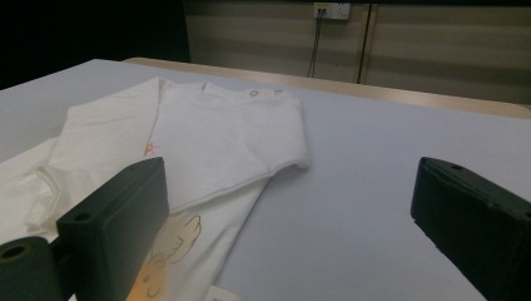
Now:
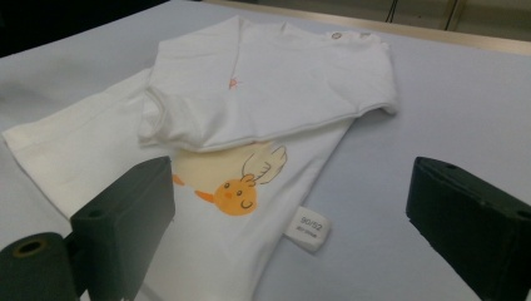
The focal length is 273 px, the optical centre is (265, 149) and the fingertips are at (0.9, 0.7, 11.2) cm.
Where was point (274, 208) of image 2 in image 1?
[184, 292]
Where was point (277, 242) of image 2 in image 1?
out of view
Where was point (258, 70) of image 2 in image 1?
[176, 133]
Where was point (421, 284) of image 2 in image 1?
out of view
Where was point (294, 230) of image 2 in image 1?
out of view
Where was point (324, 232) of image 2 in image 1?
out of view
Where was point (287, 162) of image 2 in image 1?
[201, 233]
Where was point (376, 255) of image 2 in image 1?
out of view
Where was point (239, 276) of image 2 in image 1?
out of view
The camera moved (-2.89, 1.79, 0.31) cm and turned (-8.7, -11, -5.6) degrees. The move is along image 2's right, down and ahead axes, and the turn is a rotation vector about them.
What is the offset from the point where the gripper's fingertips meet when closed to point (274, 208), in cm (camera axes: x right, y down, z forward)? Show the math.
Same point in image 1: (184, 292)
Lens distortion: small
Without the rotation = (184, 292) rotated by (8.7, 11, 5.6) degrees = (232, 233)
Shift in x = 232 − 274 = -42 px
Pixels from centre = 232 − 265 = -33 px
Depth = (focal length × move right − pixels from centre × move ahead) ÷ shift = (273 × (-2.89) − (-33) × 0.31) ÷ (-42) = (-788.97 − (-10.23)) ÷ (-42) = -778.74 ÷ (-42) = 18.5 cm
Right of the camera = (x − centre x) × depth ÷ focal length = (274 − 265) × 18.5 ÷ 273 = 0.6 cm
Down from the camera = (y − centre y) × depth ÷ focal length = (208 − 149) × 18.5 ÷ 273 = 4.0 cm
Offset = (right, down, depth) − fingertips = (0.6, 4.0, 18.5) − (0.9, 0.7, 11.2) = (-0.3, 3.3, 7.3) cm
Between the fingers? no
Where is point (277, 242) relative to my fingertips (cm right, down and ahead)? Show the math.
Same point in image 1: out of view, so can't triangulate
Depth by eye ≈ 16.0 cm
Right of the camera = (x − centre x) × depth ÷ focal length = (277 − 265) × 16.0 ÷ 273 = 0.7 cm
Down from the camera = (y − centre y) × depth ÷ focal length = (242 − 149) × 16.0 ÷ 273 = 5.5 cm
Offset = (right, down, depth) − fingertips = (0.7, 5.5, 16.0) − (0.9, 0.7, 11.2) = (-0.2, 4.8, 4.8) cm
Between the fingers? no
